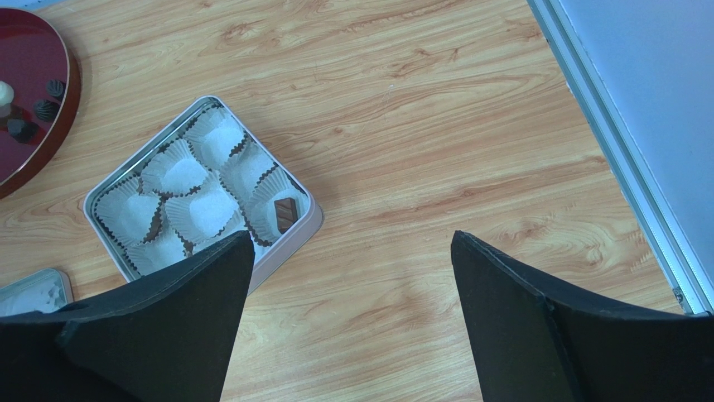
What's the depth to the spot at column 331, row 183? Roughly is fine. I'd estimate 40 cm.
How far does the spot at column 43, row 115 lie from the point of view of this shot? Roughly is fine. It's about 46 cm away.
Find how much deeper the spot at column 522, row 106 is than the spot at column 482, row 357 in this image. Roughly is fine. Just about 28 cm.
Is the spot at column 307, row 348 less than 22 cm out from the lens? No
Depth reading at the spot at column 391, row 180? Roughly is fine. The spot at column 391, row 180 sits about 39 cm away.
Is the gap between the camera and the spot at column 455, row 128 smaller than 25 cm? No
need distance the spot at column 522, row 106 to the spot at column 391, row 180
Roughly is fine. I get 17 cm.
